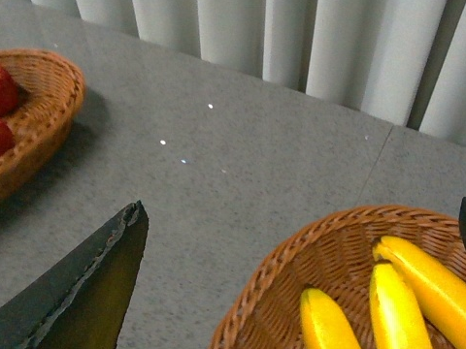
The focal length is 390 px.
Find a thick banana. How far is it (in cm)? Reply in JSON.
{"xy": [399, 329], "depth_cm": 25.2}
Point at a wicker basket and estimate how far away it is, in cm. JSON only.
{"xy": [51, 83], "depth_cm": 53.1}
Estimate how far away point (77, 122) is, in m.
0.527
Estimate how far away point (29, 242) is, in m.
0.379
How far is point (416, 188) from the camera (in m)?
0.450
